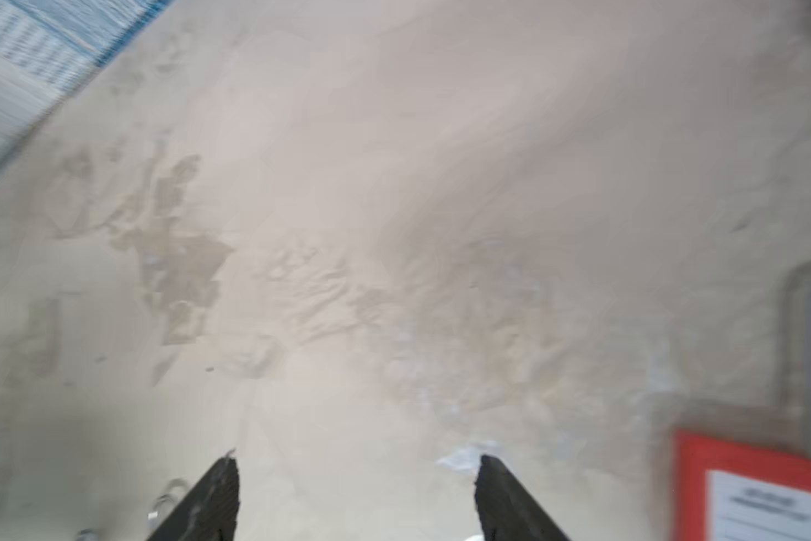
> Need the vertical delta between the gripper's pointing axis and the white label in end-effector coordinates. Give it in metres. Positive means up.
-0.028
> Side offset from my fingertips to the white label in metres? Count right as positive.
0.125
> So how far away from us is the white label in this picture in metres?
0.111
